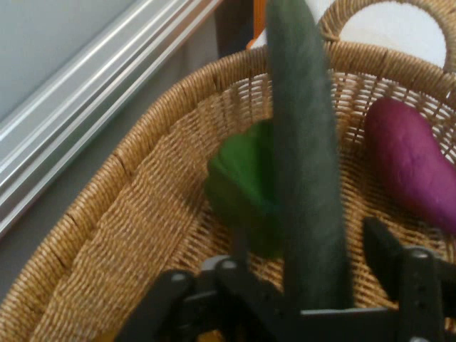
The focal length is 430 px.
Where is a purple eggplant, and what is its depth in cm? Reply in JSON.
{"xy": [413, 164], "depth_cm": 28.4}
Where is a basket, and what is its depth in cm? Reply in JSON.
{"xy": [128, 213], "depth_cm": 27.2}
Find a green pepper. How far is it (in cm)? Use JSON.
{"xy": [239, 186], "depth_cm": 25.1}
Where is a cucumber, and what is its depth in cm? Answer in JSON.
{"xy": [302, 142], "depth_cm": 19.3}
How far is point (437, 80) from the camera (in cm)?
29.7
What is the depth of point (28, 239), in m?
0.53
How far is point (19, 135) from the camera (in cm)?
45.0
